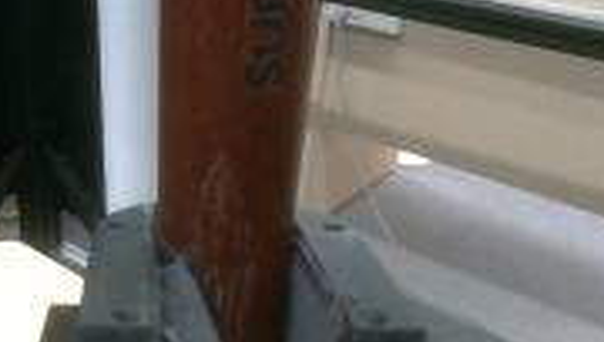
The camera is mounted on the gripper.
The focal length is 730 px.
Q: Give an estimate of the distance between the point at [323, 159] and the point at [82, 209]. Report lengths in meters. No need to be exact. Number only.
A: 0.6
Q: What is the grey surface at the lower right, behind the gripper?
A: The floor
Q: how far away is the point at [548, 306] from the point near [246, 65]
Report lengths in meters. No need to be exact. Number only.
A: 1.8
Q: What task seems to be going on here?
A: Gripping a reddish-brown cylinder
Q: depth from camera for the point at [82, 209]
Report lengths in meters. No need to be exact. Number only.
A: 1.6
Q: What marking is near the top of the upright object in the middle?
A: Dark printed letters
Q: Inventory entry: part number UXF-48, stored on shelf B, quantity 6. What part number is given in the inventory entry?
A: The part number is UXF-48.
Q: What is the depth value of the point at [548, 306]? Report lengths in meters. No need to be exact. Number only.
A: 1.8
